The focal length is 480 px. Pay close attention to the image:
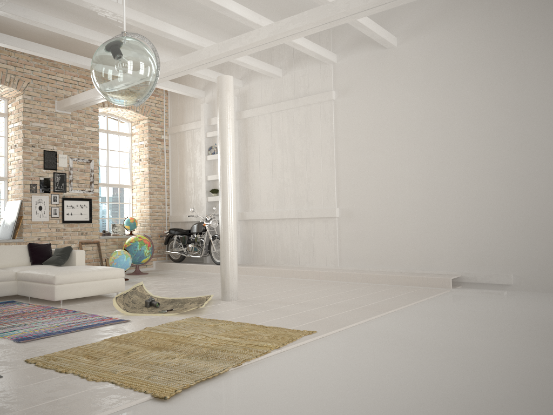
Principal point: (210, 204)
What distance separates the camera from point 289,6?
27.3 ft

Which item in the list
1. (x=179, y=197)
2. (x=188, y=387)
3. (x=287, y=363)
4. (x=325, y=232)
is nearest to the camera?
(x=188, y=387)

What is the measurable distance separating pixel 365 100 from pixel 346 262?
3.00 m

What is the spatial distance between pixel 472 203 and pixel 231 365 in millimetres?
5816

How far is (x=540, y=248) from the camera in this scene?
22.8 feet

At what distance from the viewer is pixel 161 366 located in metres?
3.50

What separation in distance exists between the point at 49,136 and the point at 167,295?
15.2ft

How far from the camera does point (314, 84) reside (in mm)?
9499

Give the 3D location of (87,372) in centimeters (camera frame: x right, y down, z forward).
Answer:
(-86, 117, 337)

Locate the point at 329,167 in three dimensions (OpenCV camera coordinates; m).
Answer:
(2.29, -0.71, 9.24)

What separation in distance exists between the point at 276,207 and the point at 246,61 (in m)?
2.99

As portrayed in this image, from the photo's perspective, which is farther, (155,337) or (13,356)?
(155,337)

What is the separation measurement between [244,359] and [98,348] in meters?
1.28

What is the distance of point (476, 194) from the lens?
24.7ft

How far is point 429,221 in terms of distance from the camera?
26.3 feet

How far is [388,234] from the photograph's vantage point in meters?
8.45

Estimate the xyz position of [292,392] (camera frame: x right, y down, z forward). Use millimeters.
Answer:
(512, 1156, 2979)

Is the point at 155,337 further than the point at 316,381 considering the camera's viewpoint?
Yes

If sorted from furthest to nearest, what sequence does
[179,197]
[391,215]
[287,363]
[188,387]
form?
[179,197] → [391,215] → [287,363] → [188,387]

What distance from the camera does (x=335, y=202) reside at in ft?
30.0

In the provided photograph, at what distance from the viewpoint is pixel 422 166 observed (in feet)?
26.6

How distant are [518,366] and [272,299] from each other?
349 cm

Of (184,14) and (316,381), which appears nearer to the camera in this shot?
(316,381)
